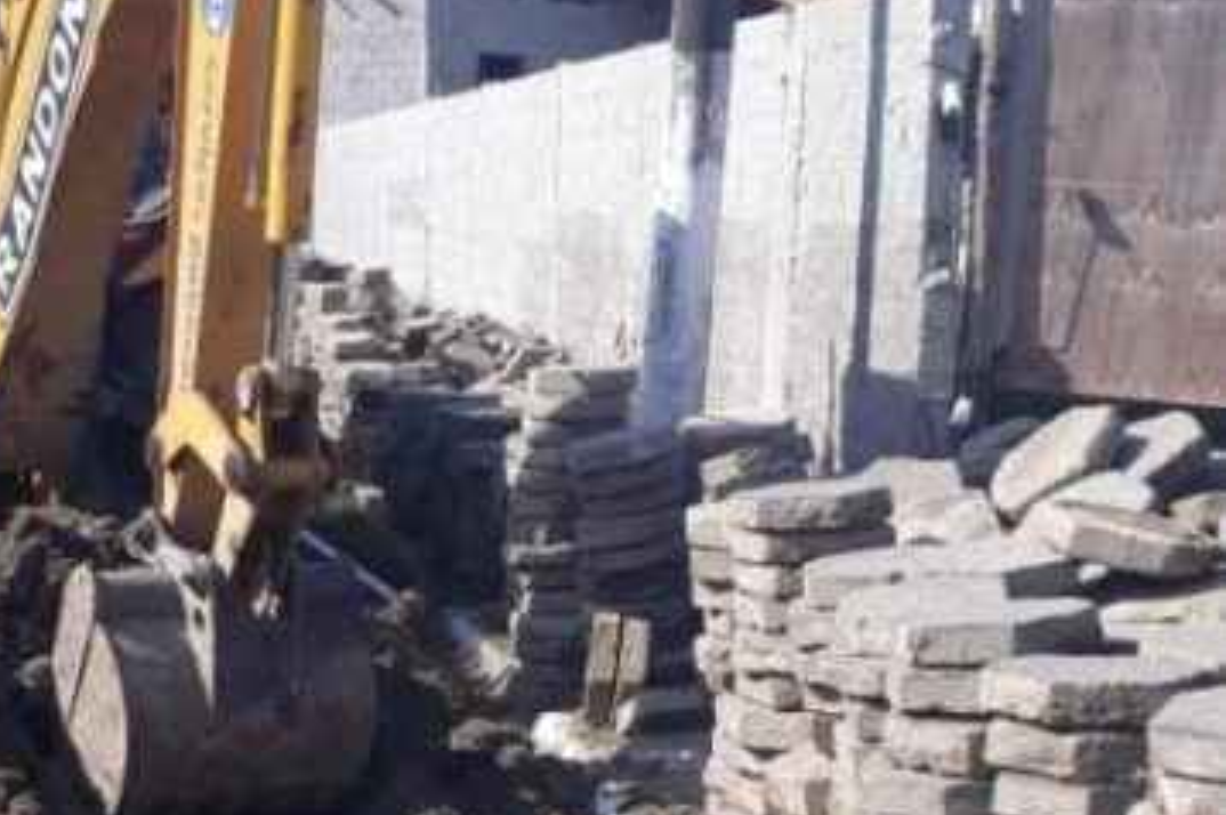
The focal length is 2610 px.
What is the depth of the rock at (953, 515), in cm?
596.9
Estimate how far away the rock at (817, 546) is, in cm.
580.9
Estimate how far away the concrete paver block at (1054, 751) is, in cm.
420.7
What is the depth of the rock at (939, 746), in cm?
447.7
